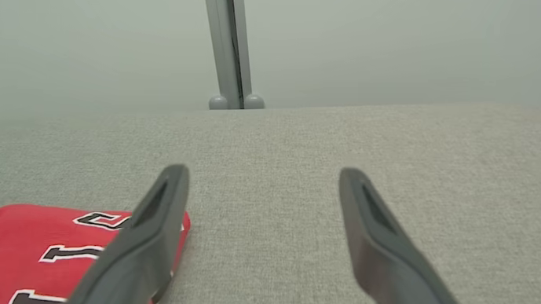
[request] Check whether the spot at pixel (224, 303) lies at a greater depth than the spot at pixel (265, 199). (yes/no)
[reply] No
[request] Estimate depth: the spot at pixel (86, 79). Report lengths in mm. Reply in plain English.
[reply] The spot at pixel (86, 79) sits 759 millimetres from the camera.
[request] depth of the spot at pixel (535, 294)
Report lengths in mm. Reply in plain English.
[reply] From the lens, the spot at pixel (535, 294) is about 229 millimetres away.
